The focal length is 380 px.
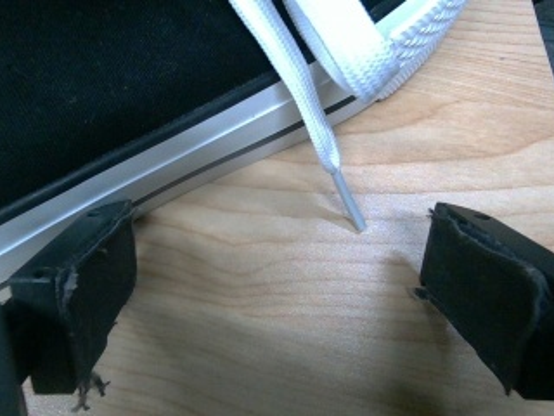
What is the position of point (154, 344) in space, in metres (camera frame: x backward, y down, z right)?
(-0.094, 0.035, -0.032)

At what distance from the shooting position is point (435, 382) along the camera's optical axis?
0.317ft

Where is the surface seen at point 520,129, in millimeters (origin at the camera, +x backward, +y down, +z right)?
(-136, -27, 82)

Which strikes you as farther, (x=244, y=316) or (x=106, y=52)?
(x=244, y=316)

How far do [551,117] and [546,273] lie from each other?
3.89 inches

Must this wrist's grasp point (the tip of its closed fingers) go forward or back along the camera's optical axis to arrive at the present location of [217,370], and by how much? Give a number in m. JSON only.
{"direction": "back", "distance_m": 0.020}

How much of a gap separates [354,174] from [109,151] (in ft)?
0.244

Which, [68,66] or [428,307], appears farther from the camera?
[428,307]

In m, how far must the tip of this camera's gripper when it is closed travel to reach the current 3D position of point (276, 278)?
0.015

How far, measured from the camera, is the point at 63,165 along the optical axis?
0.076m

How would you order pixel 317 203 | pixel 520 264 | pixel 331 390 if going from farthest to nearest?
pixel 317 203 > pixel 331 390 > pixel 520 264

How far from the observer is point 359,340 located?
0.326 ft

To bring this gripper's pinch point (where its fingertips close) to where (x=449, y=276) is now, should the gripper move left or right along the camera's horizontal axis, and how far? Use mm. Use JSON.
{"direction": "right", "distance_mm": 39}

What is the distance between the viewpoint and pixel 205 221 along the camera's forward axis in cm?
11.1

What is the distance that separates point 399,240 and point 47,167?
94mm

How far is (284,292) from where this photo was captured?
10.3cm

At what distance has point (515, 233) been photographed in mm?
80

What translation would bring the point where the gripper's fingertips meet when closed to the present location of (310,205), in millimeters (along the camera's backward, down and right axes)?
(-4, -7, 12)

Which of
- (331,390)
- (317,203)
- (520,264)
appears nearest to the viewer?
(520,264)

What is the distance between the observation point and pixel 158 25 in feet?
0.257

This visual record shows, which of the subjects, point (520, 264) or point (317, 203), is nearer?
point (520, 264)

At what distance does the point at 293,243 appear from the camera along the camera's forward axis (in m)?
0.110

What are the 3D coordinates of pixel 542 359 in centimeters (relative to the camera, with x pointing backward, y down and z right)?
(-6.7, 2.5, 4.4)

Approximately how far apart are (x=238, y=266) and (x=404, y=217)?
0.171 ft

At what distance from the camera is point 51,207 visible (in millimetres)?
79

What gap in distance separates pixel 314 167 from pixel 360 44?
0.047 m
